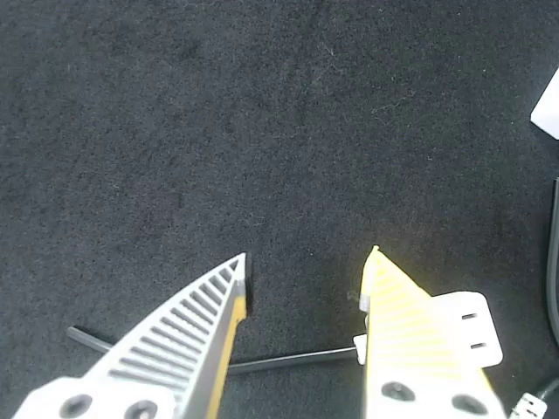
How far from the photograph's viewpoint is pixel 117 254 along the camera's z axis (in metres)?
0.185

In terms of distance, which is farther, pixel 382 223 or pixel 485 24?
pixel 485 24

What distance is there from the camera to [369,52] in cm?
20.8

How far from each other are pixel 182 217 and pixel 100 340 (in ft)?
0.213

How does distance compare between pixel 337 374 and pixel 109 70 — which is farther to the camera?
pixel 109 70

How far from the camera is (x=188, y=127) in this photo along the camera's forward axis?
19.8cm

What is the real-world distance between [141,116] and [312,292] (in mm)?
120

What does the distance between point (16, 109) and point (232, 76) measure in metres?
0.109

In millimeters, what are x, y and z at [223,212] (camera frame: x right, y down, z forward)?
(-22, 4, 190)

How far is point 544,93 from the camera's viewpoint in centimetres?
19.9

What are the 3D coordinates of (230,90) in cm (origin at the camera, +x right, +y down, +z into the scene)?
(-2.0, -5.8, 20.2)

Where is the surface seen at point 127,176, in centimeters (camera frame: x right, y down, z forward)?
(-6.9, -1.3, 19.3)

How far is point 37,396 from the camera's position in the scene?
0.071 metres

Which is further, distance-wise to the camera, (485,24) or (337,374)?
(485,24)

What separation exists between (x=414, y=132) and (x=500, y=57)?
2.57 inches

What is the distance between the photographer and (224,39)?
20.7cm

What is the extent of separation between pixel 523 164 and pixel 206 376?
18.9 cm

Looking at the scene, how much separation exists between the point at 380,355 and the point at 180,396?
0.134 feet

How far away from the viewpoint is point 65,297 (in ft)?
0.595

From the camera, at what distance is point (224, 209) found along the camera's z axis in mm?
190

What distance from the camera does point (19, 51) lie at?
0.204m
